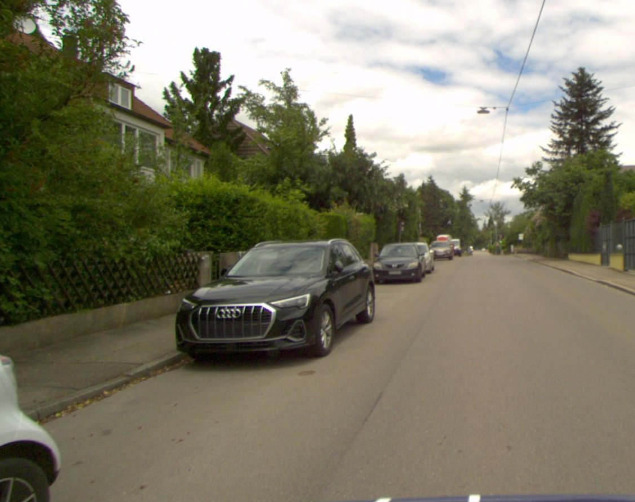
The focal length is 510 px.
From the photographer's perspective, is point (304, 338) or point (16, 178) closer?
point (304, 338)

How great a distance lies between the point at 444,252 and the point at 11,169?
1387 inches

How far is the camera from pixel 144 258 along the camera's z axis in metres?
10.5

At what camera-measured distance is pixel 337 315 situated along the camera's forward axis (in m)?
7.87

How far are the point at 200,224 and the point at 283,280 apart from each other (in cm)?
602

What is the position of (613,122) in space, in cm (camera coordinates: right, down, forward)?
(2927, -1293, 4498)

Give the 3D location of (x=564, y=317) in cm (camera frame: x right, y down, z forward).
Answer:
(479, 133, 915)

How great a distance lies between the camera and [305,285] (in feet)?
25.2

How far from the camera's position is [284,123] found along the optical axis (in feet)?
116

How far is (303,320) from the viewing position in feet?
21.8

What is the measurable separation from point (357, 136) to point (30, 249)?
134 ft

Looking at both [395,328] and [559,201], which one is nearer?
[395,328]

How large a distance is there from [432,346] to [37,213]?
553cm

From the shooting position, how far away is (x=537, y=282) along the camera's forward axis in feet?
53.7

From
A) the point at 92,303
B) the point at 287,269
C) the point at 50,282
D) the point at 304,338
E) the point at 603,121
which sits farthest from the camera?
the point at 603,121

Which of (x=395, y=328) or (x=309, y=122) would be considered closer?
(x=395, y=328)

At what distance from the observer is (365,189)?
31.5 m

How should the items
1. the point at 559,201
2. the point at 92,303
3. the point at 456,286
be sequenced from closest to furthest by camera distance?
the point at 92,303
the point at 456,286
the point at 559,201

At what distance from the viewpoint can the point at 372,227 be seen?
91.5ft

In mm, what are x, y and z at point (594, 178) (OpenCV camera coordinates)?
(16784, -4432, 28050)

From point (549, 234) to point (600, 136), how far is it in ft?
49.4

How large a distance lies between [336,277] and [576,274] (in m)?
15.0

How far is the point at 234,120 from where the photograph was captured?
3965cm
